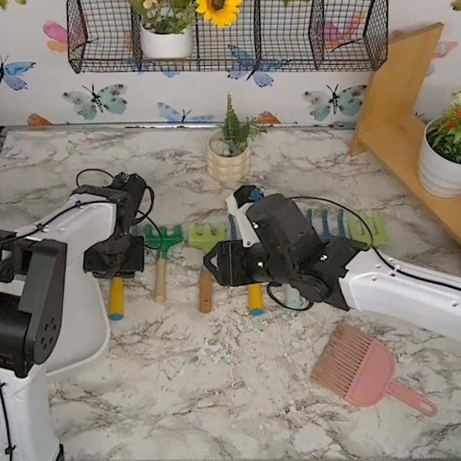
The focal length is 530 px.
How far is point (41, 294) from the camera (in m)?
0.526
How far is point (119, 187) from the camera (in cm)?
83.0
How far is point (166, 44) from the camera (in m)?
0.938
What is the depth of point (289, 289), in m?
0.959
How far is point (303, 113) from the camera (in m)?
1.251
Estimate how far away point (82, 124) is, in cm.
127.4
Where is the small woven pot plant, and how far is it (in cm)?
(228, 149), 112.2 cm
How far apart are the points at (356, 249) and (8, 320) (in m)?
0.397
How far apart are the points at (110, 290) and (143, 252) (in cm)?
12.1
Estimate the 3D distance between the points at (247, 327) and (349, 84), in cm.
59.5
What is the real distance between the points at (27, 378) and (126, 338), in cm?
38.3
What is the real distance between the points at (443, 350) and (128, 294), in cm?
56.3
